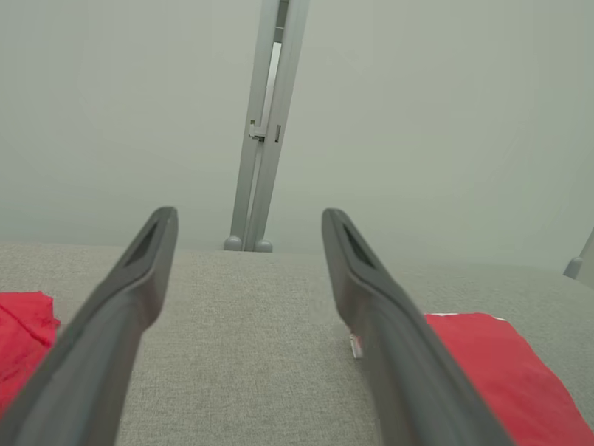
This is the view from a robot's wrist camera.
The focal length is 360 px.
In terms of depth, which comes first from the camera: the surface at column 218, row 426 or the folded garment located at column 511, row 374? The surface at column 218, row 426.
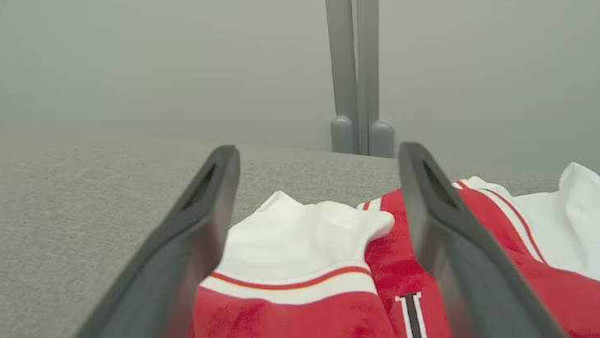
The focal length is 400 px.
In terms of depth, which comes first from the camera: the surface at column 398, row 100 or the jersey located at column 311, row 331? The jersey located at column 311, row 331.
